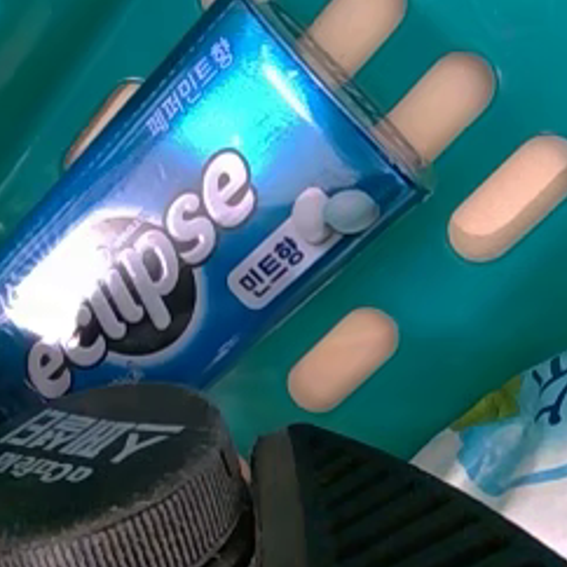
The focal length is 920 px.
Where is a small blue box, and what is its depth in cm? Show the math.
Location: (244, 172)
Edge pixels: (83, 157), (260, 334)
Size in the image = sqrt((260 - 83)^2 + (334 - 157)^2) = 250 px
True size ≈ 3.6 cm
Depth = focal length * true size / size in the image = 920 * 3.6 / 250 = 13.2 cm
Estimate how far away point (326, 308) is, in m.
0.152
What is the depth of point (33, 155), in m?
0.156
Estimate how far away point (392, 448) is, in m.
0.157
